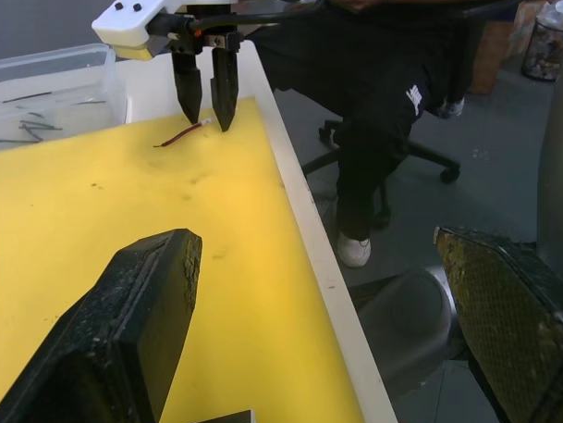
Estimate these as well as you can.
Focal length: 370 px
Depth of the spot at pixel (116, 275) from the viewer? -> Depth: 6.9 cm.
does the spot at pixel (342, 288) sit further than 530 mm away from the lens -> nope
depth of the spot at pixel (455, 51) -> Approximately 86.8 cm.
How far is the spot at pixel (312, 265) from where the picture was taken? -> About 22.5 cm.
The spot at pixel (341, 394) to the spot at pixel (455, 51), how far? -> 93.6 cm or so.
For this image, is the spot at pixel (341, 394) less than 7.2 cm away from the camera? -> nope
